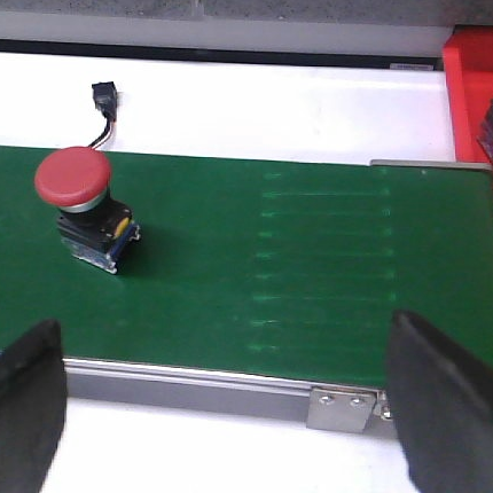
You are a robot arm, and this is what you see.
Operator: I'm about to grab the red button @ column 73, row 174. How wide is it in mm?
Robot: roughly 38 mm
Operator: How far away does the red tray @ column 476, row 54 sit from the point where this was shot in mm?
Robot: roughly 491 mm
